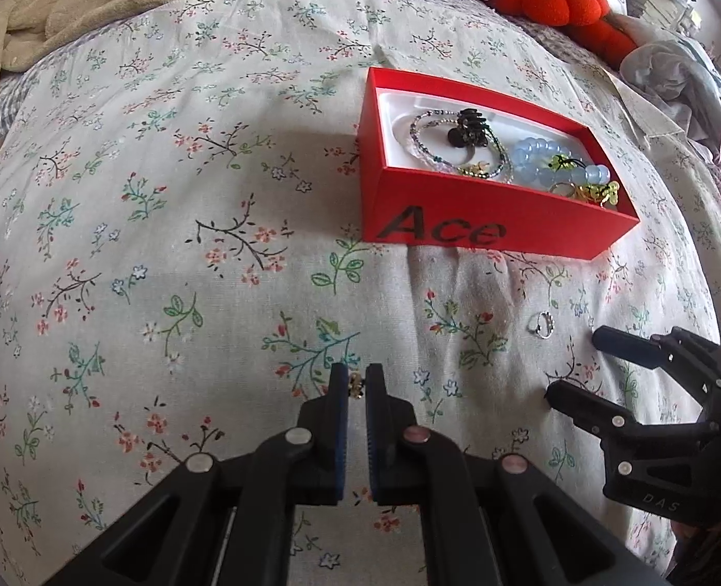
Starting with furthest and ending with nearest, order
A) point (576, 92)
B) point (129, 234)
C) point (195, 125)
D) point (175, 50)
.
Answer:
point (576, 92), point (175, 50), point (195, 125), point (129, 234)

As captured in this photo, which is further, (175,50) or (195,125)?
(175,50)

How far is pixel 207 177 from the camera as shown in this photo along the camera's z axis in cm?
17.2

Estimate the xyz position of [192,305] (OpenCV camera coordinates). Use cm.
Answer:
(-8.4, 0.6, 14.3)

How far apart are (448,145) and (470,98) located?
0.149ft

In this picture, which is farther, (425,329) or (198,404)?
(425,329)

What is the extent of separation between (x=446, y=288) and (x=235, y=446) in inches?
5.29

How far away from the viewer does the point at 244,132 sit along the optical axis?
0.192 metres

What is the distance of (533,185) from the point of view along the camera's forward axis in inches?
6.37

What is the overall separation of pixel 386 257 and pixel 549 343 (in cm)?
10.8

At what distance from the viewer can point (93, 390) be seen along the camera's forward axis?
11.4 cm

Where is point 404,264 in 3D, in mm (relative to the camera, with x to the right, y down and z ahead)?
(24, -16, 172)

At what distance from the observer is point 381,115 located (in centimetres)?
16.2

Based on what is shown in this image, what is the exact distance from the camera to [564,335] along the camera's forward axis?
0.165 metres

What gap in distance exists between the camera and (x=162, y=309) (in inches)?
5.45

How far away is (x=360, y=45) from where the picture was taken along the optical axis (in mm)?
282

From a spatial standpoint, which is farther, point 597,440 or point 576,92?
point 576,92

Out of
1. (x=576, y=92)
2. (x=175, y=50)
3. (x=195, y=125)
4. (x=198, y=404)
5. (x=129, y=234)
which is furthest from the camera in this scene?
(x=576, y=92)

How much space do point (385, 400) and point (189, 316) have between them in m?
0.106

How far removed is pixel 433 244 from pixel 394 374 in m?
0.077

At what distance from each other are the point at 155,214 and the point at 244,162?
0.210 ft

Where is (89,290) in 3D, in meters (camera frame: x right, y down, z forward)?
(-0.153, -0.002, 0.131)

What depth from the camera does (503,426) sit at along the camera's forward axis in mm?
140
